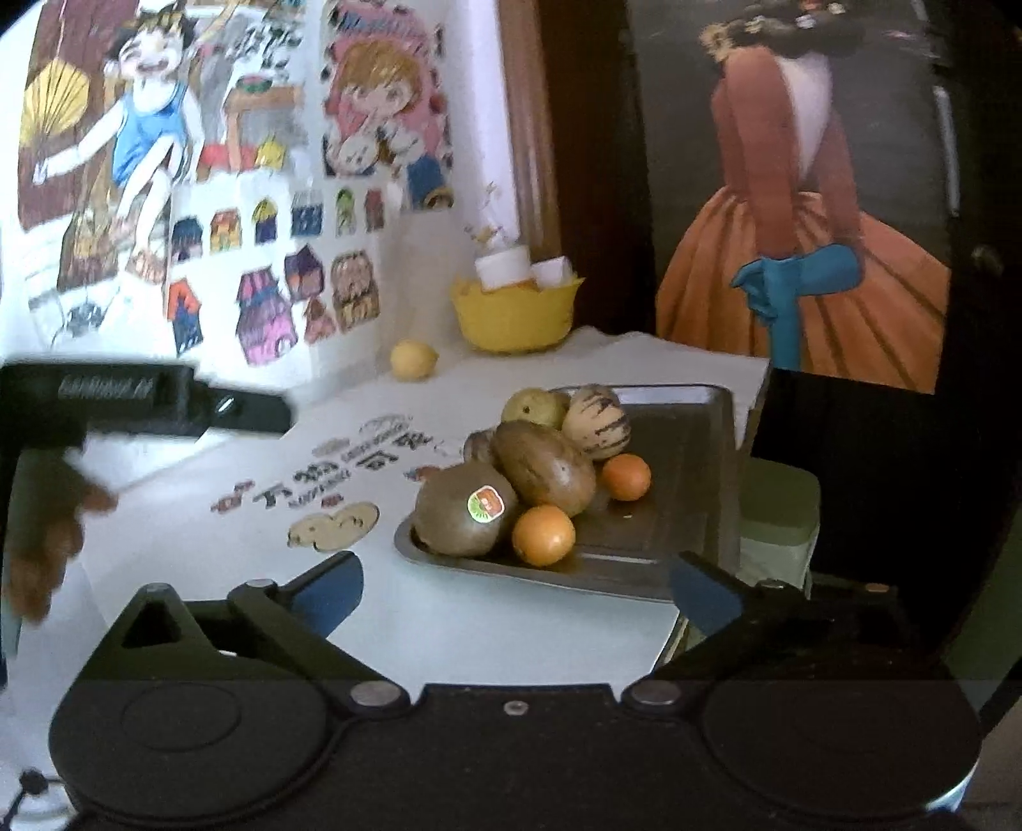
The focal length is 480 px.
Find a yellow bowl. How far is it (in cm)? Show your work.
Position in the image: (516, 318)
Endpoints: (457, 316), (572, 315)
Size in the image = sqrt((572 - 457)**2 + (316 - 315)**2) = 115 px
Real size ~ 16.9 cm
Depth = focal length * real size / size in the image = 480 * 16.9 / 115 = 70.5 cm
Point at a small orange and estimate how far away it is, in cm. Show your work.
Position in the image: (544, 532)
Endpoints: (521, 559), (566, 513)
Size in the image = sqrt((566 - 521)**2 + (559 - 513)**2) = 64 px
Real size ~ 3.6 cm
Depth = focal length * real size / size in the image = 480 * 3.6 / 64 = 27.0 cm
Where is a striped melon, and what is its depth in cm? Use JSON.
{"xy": [598, 428], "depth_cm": 35.5}
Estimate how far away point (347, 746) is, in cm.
4.4
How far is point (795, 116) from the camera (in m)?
0.595
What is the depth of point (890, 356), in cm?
67.7
